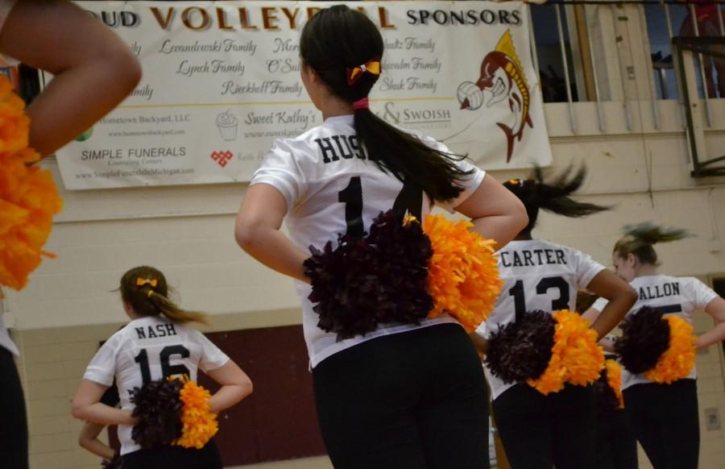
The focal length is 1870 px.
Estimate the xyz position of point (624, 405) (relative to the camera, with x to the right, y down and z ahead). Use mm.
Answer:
(1595, 1041, 11357)

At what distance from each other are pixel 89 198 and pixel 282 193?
12.0 meters

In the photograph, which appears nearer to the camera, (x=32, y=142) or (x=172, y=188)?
(x=32, y=142)

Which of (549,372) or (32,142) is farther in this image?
(549,372)

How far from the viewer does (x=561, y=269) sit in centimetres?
835

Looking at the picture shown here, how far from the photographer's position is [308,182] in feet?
14.3

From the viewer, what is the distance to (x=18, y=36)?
2656 millimetres

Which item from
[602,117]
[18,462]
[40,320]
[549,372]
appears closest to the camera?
[18,462]

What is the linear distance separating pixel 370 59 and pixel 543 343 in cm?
367

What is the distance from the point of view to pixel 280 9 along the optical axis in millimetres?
17417

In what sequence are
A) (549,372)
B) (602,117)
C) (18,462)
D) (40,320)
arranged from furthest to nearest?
(602,117) > (40,320) > (549,372) > (18,462)

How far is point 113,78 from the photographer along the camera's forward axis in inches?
107

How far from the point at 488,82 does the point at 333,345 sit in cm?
1433

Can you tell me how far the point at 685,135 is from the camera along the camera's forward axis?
19.9m

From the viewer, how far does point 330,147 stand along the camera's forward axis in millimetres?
4473

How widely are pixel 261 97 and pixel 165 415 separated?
8.50 m

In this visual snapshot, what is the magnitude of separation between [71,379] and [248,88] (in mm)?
3233

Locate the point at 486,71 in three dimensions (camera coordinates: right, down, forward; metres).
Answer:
(1.23, -1.61, 18.43)

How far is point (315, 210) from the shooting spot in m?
4.42

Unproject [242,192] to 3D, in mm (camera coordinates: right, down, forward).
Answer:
(-1096, -385, 16987)

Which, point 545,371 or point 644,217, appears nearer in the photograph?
point 545,371

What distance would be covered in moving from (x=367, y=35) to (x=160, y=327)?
5126 millimetres

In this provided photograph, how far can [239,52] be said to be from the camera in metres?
17.0
